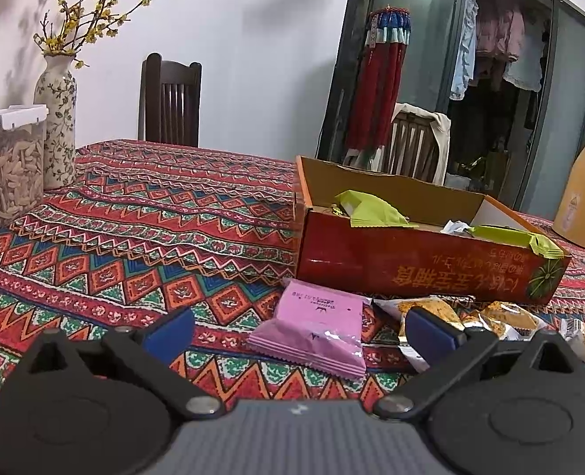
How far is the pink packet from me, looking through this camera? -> around 0.21 metres
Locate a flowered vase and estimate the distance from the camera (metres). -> column 56, row 128, 0.35 metres
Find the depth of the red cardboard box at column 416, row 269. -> around 0.28 metres
